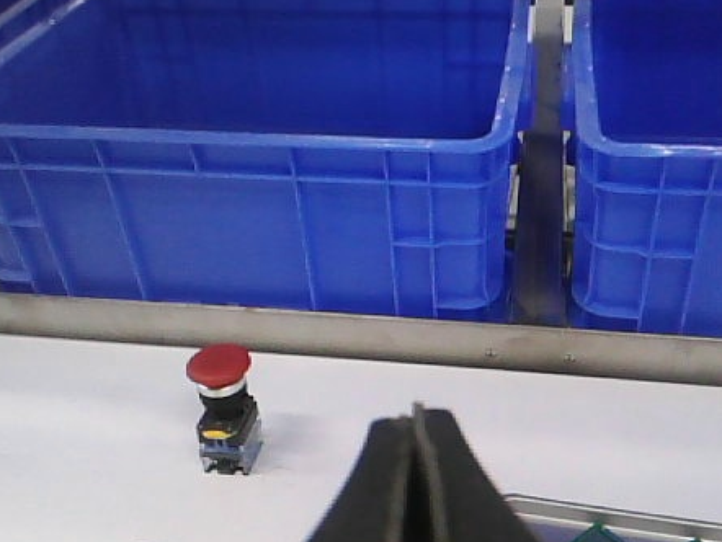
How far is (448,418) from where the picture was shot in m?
0.111

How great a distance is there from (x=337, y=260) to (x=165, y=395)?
0.156 m

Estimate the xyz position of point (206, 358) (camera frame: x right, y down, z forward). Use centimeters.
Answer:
(-9.3, 5.3, 49.2)

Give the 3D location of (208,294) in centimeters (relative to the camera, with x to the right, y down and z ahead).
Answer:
(-11.8, 1.8, 63.2)

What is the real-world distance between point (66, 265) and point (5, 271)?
0.056m

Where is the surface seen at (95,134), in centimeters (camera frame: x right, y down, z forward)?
(-17.9, -9.3, 55.5)

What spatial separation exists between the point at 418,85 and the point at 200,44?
8.96 inches

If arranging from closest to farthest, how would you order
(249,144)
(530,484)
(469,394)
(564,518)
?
(564,518)
(530,484)
(249,144)
(469,394)

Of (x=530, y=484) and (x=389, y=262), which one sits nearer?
(x=530, y=484)

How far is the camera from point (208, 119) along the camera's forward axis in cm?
87.3

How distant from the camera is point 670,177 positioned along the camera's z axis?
0.488 m

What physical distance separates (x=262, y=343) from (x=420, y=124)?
31.6cm

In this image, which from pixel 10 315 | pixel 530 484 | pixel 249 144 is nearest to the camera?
pixel 530 484

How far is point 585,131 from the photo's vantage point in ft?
1.654

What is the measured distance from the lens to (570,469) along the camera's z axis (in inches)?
19.59

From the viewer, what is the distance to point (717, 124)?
773mm

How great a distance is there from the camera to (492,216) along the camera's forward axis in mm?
549

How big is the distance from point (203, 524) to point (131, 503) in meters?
0.051

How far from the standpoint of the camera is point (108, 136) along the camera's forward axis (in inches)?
21.75

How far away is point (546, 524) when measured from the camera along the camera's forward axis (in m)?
0.457

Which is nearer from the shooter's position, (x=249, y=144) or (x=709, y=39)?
(x=249, y=144)

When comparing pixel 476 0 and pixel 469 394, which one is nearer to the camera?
pixel 469 394

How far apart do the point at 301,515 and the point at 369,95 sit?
47.2 cm
